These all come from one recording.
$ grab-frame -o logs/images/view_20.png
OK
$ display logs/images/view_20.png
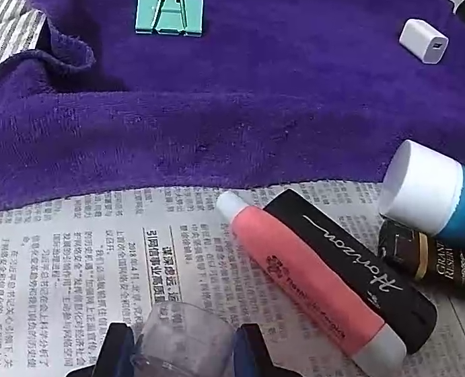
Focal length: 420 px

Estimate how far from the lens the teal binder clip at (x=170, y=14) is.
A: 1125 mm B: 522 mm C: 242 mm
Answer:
C: 242 mm
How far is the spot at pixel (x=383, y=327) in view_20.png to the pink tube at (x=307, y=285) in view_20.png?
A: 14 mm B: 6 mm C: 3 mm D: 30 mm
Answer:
D: 30 mm
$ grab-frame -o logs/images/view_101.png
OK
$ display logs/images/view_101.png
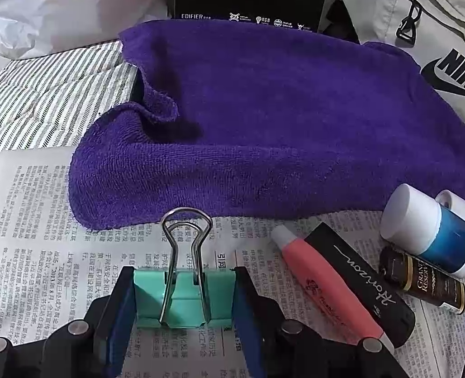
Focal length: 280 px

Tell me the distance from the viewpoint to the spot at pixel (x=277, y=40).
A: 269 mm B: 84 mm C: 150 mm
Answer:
A: 269 mm
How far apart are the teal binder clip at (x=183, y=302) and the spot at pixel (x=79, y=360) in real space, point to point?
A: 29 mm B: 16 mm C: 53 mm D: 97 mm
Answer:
C: 53 mm
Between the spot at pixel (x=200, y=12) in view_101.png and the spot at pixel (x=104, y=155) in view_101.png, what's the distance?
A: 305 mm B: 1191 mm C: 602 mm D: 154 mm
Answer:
A: 305 mm
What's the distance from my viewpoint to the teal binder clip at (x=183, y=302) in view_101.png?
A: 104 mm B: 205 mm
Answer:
A: 104 mm
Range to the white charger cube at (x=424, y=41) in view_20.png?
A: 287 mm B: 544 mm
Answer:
A: 287 mm
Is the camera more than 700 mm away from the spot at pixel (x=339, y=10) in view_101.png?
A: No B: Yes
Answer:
A: No
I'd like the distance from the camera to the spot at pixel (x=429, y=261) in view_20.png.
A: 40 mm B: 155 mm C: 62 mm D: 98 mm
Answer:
B: 155 mm
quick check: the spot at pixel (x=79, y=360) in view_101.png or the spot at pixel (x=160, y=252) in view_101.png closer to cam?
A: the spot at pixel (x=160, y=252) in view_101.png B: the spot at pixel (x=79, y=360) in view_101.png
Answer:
B: the spot at pixel (x=79, y=360) in view_101.png
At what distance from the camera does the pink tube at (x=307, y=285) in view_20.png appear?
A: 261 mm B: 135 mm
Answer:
B: 135 mm
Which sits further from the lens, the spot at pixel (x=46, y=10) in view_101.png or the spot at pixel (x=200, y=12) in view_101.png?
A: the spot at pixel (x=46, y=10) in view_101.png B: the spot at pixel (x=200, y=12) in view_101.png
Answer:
B: the spot at pixel (x=200, y=12) in view_101.png
